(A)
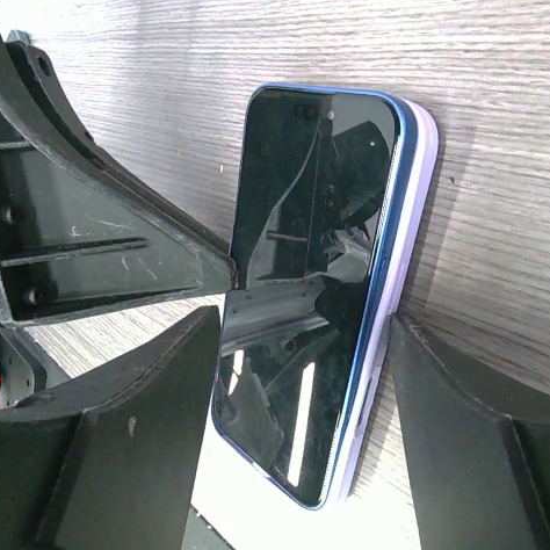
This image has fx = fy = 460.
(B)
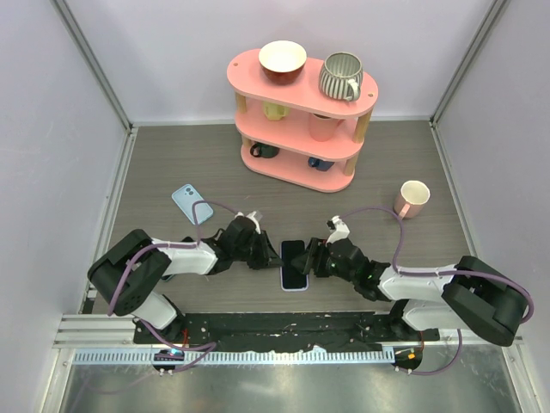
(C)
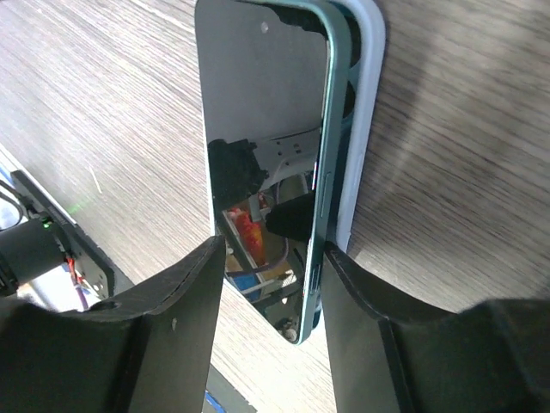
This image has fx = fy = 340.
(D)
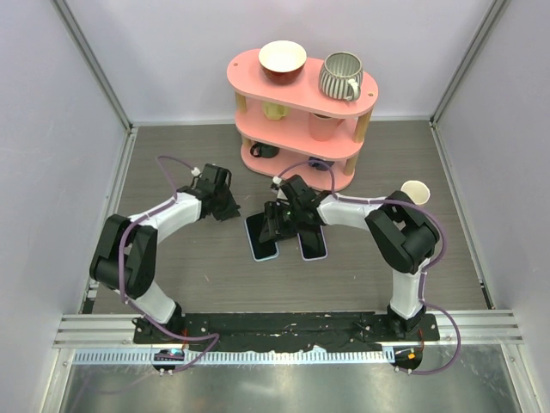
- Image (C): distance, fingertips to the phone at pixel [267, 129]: 2 inches.
